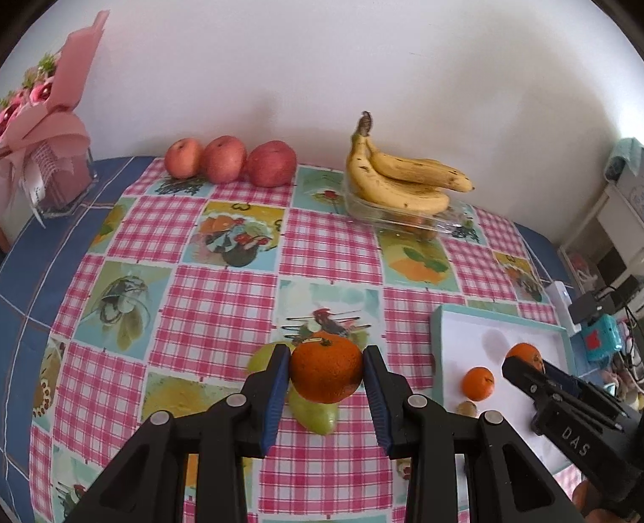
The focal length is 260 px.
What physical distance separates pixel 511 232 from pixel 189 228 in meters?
0.618

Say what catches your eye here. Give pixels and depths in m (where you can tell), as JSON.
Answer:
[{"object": "tray", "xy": [439, 323], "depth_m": 0.258}, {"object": "orange mandarin", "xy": [326, 378], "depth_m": 0.102}, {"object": "pink bouquet", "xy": [35, 124]}]

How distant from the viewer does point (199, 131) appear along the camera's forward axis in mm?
402

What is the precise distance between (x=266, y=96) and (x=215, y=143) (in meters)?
0.117

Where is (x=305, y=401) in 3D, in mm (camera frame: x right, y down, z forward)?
(-13, 111, 184)

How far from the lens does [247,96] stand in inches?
14.28

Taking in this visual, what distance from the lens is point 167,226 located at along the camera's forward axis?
12.09 inches

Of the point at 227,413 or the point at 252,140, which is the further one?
the point at 252,140

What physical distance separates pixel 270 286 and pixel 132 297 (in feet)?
0.550

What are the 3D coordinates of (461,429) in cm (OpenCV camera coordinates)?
(4.5, 5.3, 6.1)

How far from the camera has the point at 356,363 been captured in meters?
0.108

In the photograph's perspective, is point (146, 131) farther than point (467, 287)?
Yes

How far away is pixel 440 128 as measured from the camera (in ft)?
1.270

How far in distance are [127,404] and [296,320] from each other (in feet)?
0.662

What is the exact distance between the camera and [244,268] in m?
0.290

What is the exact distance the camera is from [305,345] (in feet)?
0.372

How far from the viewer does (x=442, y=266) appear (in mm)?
346

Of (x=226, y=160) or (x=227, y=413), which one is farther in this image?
(x=226, y=160)
